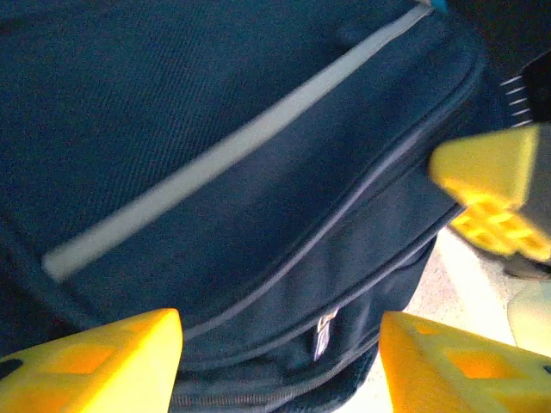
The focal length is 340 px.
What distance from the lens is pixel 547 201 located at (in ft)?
0.416

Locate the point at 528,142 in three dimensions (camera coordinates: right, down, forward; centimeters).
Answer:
(10.0, -2.5, 13.1)

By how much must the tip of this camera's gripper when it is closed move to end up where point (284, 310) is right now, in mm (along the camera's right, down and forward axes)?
(3, 12, 55)

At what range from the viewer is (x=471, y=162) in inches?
5.57

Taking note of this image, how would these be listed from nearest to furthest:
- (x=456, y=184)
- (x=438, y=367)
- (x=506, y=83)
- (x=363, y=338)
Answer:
1. (x=438, y=367)
2. (x=456, y=184)
3. (x=363, y=338)
4. (x=506, y=83)

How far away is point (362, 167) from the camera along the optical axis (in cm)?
14.2

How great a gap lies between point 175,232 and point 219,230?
0.017 meters

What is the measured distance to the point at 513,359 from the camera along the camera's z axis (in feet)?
0.213

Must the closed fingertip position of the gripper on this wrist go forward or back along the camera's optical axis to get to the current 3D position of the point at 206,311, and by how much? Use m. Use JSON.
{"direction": "forward", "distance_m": 0.032}

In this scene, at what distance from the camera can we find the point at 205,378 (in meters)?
0.146

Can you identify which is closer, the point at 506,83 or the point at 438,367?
the point at 438,367

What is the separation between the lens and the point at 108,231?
0.125 meters

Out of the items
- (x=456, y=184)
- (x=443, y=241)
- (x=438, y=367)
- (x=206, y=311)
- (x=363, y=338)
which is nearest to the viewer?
(x=438, y=367)

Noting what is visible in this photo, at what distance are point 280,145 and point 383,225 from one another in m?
0.060

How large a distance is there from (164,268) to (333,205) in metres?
0.071

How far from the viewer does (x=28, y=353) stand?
0.067 metres

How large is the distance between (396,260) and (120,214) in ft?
0.396

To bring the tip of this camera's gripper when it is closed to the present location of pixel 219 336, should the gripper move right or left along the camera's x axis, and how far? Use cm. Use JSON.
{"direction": "left", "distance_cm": 2.4}

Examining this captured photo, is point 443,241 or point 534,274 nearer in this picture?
point 534,274

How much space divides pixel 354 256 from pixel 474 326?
1.123ft

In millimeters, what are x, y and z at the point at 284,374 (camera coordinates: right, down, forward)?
(5, 84, 166)

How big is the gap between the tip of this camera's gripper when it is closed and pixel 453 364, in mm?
44

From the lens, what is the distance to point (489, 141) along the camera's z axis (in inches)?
5.48

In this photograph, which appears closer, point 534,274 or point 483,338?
point 483,338

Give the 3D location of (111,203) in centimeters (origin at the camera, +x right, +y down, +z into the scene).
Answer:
(-6.3, -0.1, 12.8)

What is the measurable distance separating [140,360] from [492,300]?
0.491 meters

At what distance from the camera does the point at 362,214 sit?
0.501ft
